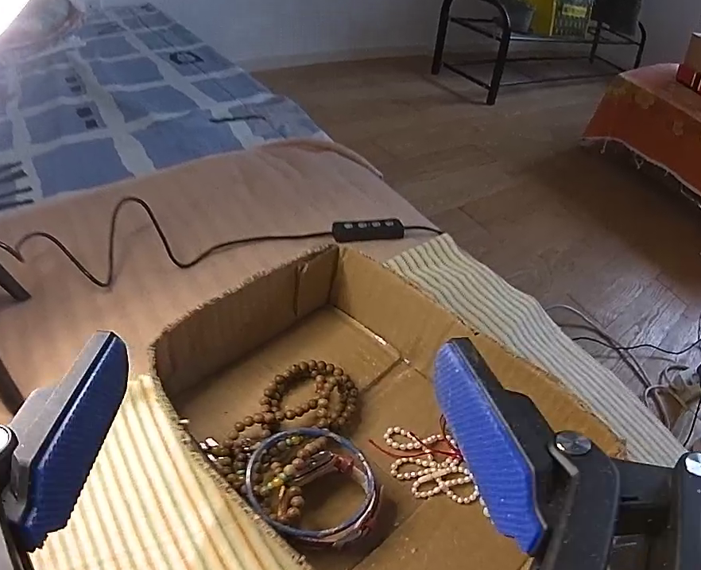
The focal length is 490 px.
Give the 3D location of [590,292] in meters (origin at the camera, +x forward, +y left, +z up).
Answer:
(0.983, -0.525, -0.031)

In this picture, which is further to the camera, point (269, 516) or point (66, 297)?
point (66, 297)

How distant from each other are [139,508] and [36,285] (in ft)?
0.754

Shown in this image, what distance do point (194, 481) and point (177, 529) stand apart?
0.111ft

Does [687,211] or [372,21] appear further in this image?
[372,21]

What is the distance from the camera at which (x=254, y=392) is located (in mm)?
324

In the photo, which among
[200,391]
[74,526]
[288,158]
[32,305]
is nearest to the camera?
[74,526]

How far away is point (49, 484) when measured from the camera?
0.065 metres

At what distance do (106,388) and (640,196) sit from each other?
5.275 feet

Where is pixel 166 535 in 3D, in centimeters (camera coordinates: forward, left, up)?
(24.5, 9.9, -15.0)

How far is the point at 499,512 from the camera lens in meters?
0.080

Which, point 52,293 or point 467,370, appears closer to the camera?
point 467,370

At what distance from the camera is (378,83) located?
1.710 meters

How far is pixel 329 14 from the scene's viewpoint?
1.675 metres

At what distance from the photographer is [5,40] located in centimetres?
72.5

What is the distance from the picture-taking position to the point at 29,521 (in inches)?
2.23

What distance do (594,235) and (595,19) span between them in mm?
1561

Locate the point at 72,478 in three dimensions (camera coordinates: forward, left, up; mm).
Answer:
(73, 48, -37)

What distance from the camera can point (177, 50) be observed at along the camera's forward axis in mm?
887

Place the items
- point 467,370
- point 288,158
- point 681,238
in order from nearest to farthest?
point 467,370 < point 288,158 < point 681,238

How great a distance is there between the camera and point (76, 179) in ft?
1.644

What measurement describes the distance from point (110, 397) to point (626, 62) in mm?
3389

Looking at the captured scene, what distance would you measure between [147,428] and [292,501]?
0.374 feet
